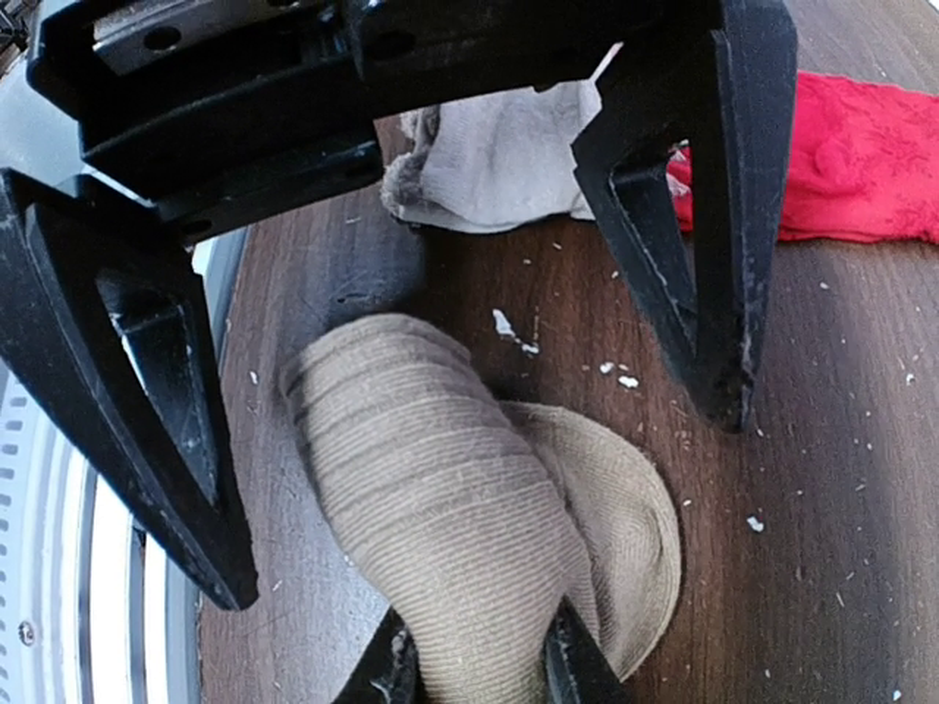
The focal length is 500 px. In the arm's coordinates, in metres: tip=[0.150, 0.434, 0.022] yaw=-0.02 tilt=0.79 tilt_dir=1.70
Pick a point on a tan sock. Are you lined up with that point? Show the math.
Tan sock: at (440, 499)
Going straight down, the gripper lands at: (483, 615)
Error right in the image: about -0.001 m
Error up in the image: about 0.022 m
Image right, in the arm's axes = (cos(yaw), sin(yaw)) = (cos(-0.02), sin(-0.02)) = (1.000, -0.020)
Image up, in the arm's axes = (-sin(yaw), cos(yaw)) = (0.020, 1.000)
Move = error right * image right + error up * image up = -0.001 * (1.000, -0.020) + 0.022 * (0.020, 1.000) = (-0.001, 0.022) m
Goal = tip + move = (0.150, 0.434) + (-0.001, 0.022) = (0.149, 0.456) m
Length of the move = sqrt((-0.001)^2 + 0.022^2) = 0.022 m
Lined up (within 0.02 m)? 0.022 >= 0.02, so no
